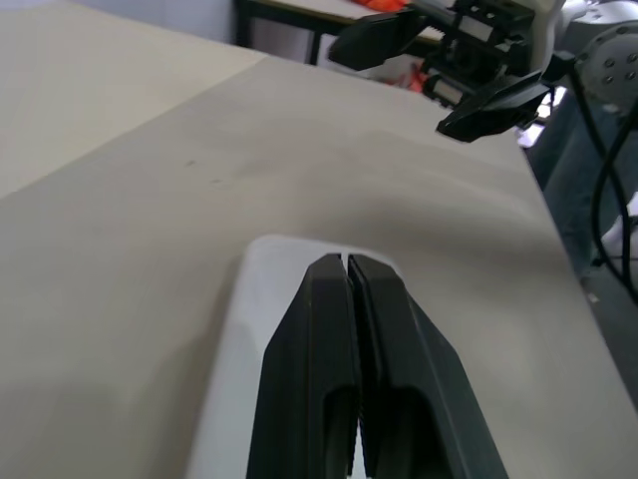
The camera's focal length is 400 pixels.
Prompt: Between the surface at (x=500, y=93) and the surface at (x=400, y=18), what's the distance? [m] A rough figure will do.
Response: Best guess: 0.08 m.

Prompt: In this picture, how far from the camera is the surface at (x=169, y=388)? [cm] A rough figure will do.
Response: Close to 16 cm.

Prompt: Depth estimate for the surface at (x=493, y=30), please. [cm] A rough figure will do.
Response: Somewhere near 22 cm.

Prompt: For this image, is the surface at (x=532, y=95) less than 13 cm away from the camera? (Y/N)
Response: N

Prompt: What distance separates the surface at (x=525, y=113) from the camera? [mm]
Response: Roughly 229 mm from the viewpoint.

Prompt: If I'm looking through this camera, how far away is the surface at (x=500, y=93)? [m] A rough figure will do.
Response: It's about 0.21 m away.

